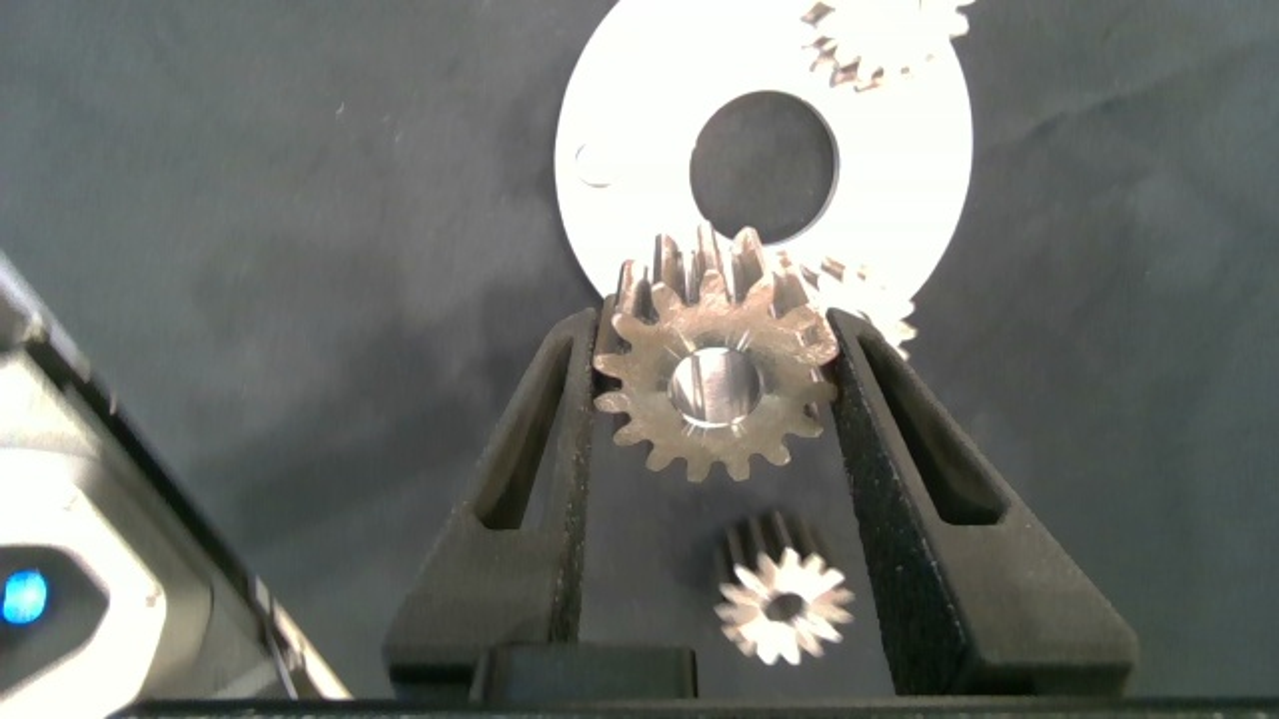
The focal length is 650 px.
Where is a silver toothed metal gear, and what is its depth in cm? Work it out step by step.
Pixel: (784, 612)
Endpoints: (743, 523), (807, 652)
Size in pixels = sqrt((807 - 743)**2 + (652 - 523)**2) = 144 px
Actual size ~ 5.3 cm
Distance = focal length * actual size / size in pixels = 650 * 5.3 / 144 = 23.9 cm
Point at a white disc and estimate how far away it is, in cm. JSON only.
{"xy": [682, 56], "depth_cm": 20.3}
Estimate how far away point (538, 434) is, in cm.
9.3
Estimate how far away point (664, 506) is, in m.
0.262
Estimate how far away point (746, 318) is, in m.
0.101
